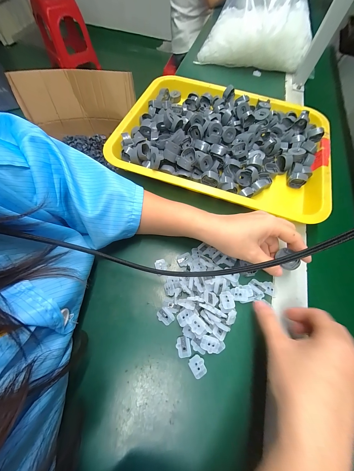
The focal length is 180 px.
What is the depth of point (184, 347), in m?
0.208
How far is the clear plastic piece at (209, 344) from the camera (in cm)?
20.7
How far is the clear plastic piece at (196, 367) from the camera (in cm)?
20.3
